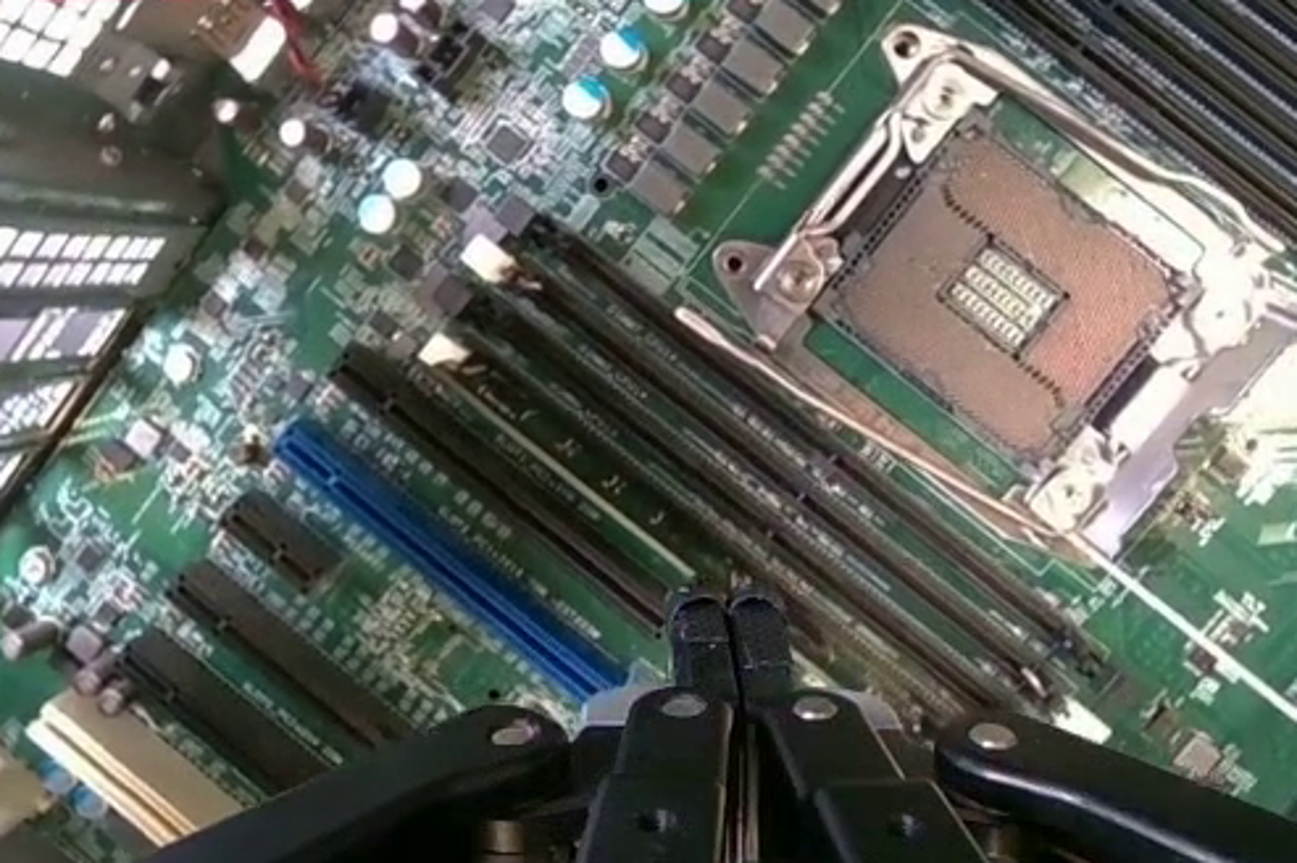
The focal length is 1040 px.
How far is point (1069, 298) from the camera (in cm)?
20.7
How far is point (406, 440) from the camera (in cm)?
21.5
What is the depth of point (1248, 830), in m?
0.09
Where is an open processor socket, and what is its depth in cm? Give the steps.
Position in the image: (1008, 285)
Edge pixels: (836, 176), (1200, 417)
Size in pixels = √((1200 - 836)² + (417 - 176)²) = 437 px
True size ≈ 8.4 cm
Depth = focal length · true size / size in pixels = 1040 · 8.4 / 437 = 20.0 cm
